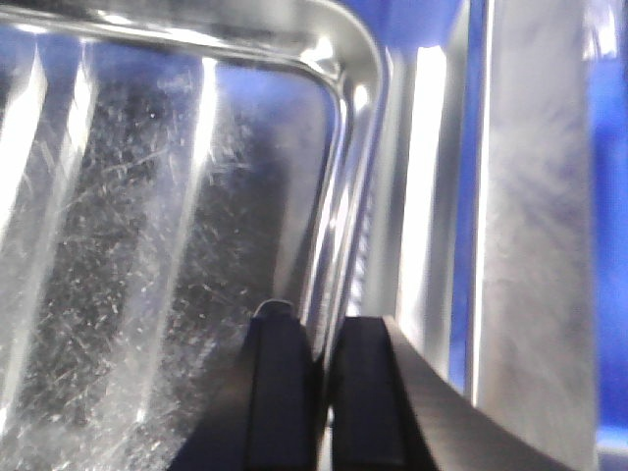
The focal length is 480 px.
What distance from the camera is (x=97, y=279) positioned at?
0.633 ft

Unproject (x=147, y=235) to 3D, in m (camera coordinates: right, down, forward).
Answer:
(-0.068, 0.007, 0.198)

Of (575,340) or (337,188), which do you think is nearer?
(575,340)

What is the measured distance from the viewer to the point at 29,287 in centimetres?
19.0

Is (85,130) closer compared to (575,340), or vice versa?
(575,340)

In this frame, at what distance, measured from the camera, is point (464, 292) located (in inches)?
6.28

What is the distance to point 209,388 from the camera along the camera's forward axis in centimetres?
18.3

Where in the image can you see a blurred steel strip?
(536, 244)

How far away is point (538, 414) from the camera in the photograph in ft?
0.463

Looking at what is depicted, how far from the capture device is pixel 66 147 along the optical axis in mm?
206

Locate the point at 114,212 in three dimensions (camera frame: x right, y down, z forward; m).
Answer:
(-0.082, -0.002, 0.200)

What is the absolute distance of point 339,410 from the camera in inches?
3.30

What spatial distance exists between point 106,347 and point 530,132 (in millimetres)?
173

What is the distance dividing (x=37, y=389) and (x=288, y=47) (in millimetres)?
170

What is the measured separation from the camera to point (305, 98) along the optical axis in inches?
8.38

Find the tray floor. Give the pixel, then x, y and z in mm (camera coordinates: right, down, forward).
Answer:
(147, 255), at (-67, 15, 196)

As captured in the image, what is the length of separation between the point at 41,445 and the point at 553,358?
0.177 meters

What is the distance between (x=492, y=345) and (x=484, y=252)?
0.095ft
